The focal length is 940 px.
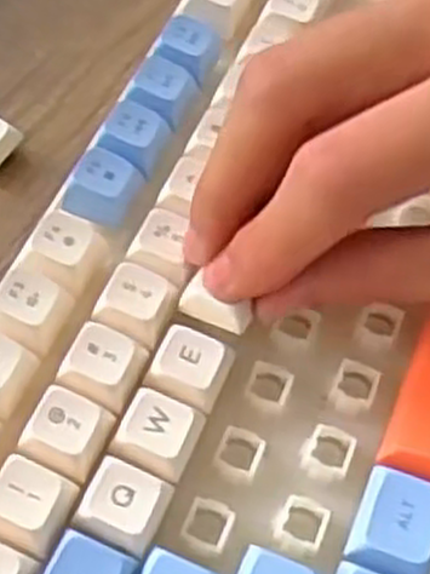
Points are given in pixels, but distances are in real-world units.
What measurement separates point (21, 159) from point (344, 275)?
0.131m

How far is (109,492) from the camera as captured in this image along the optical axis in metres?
0.208

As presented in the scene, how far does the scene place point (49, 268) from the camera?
23.3cm

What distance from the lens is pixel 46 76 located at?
325 millimetres

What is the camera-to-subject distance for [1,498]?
202 millimetres

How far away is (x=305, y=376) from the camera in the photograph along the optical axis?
0.784ft

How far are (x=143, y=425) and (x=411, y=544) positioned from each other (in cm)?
6.3

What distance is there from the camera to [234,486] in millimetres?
223

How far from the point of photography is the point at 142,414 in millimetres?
218

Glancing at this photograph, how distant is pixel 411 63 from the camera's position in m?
0.198

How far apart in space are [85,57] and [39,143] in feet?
0.141

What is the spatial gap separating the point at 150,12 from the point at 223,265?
15.4 centimetres

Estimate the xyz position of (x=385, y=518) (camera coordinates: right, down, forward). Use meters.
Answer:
(0.036, 0.050, 0.211)

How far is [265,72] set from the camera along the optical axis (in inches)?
7.96

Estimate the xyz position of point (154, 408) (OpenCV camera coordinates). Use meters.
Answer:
(-0.014, 0.028, 0.220)

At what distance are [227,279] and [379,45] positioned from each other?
0.063m

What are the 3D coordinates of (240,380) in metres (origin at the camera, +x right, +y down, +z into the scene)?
(0.006, 0.023, 0.235)
